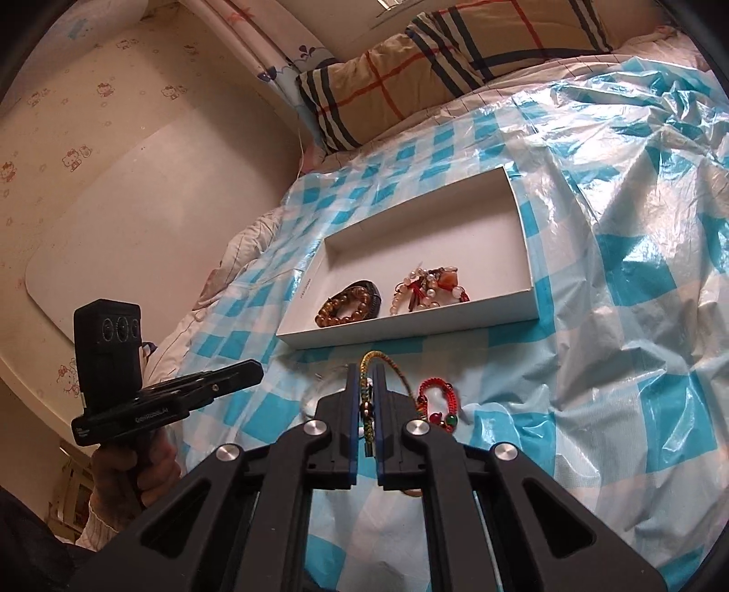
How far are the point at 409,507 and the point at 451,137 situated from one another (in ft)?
2.18

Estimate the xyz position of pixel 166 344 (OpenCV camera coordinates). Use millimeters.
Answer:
(-544, 104, 617)

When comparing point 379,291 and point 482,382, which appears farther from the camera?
point 379,291

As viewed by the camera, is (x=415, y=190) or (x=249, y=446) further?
(x=415, y=190)

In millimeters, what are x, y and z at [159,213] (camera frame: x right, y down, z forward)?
(-714, -320, 737)

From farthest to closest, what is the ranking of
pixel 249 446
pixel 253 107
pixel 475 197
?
pixel 253 107 > pixel 475 197 > pixel 249 446

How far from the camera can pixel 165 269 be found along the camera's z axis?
0.75 metres

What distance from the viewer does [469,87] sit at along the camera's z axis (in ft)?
2.07

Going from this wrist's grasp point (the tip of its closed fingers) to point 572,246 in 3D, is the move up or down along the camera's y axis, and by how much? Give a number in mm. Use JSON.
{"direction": "up", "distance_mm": 84}

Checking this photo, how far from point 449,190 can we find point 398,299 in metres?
0.15

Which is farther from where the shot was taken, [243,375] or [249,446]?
[249,446]

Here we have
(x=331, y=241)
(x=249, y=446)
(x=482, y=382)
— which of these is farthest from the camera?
(x=331, y=241)

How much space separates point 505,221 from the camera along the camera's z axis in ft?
0.85

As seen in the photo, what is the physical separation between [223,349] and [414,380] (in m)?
0.38

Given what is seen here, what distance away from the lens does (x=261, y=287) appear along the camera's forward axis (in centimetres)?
55.2

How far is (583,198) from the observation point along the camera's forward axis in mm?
167

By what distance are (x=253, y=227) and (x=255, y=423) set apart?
71.0 centimetres

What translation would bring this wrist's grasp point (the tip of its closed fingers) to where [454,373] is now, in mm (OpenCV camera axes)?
(65, 14, 69)

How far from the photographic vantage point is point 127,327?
0.18m

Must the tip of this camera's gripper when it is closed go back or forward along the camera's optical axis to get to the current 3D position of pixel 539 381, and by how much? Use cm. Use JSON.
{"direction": "forward", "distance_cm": 2.2}

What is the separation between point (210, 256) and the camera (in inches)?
34.94

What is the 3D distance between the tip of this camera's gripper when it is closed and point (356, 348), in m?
0.16

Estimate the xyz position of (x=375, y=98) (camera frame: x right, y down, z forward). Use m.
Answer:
(0.031, -0.707, 0.766)

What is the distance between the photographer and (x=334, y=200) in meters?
0.69

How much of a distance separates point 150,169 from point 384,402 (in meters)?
1.12

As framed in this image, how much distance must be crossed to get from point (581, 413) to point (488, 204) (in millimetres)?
251

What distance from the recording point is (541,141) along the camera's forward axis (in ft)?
0.92
